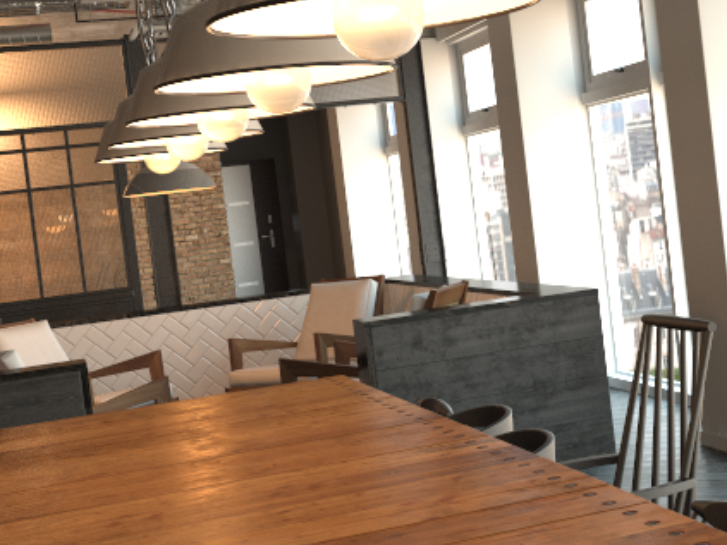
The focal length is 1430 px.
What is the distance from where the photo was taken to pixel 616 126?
8.83 metres

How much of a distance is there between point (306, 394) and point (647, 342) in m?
1.58

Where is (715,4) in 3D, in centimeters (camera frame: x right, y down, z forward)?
(161, -123, 636)

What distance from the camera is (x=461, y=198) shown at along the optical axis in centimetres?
1192

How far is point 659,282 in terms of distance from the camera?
8.49 meters

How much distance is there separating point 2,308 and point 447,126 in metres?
3.70

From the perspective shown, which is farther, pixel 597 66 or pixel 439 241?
pixel 439 241

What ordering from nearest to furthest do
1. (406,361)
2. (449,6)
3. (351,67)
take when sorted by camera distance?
(449,6) < (351,67) < (406,361)

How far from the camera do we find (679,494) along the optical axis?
2.92 meters

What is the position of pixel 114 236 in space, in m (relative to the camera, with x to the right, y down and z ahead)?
(-1.88, -0.29, 11.62)

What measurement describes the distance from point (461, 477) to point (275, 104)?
3.37 feet

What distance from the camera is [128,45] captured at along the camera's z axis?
34.7ft

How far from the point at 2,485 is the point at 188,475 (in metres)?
0.51

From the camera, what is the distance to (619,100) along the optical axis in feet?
28.6

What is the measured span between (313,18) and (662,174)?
21.6ft

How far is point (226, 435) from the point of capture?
393cm

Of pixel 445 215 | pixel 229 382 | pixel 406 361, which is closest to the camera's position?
pixel 406 361

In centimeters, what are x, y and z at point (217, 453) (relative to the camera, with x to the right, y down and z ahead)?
(-34, 44, 365)

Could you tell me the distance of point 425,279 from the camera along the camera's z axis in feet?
31.4

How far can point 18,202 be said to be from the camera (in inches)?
451

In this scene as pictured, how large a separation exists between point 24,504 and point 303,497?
2.36ft

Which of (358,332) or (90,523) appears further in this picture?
(358,332)

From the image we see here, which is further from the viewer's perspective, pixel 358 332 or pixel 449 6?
pixel 358 332
